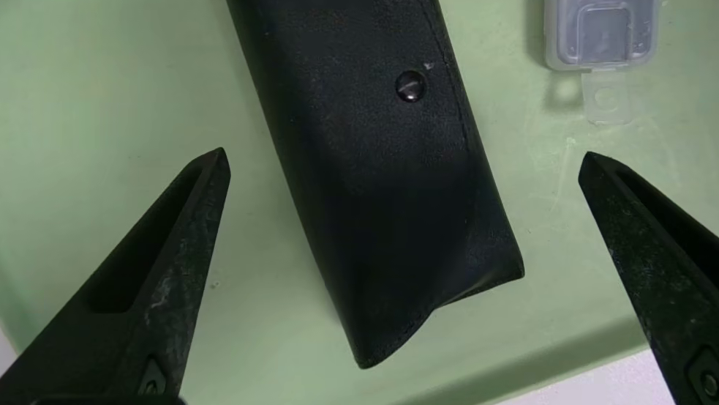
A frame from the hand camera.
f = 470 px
At which pixel can you see the black pouch, and how far away, in centimeters? Answer: (372, 135), 15 centimetres
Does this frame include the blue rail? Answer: no
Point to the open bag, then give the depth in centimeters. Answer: I can't find the open bag in this picture.
